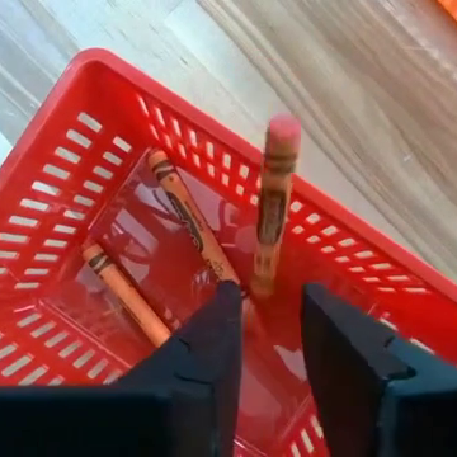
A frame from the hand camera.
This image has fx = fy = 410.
The arm's lateral step to align the jaws with the red basket located at 14,321 is 0.099 m left.
Ignoring sideways offset, the orange crayon located at 95,258 is ahead of the fingertips along the tool axis by 0.063 m.
The lateral correction needed for the orange crayon located at 95,258 is to the left.
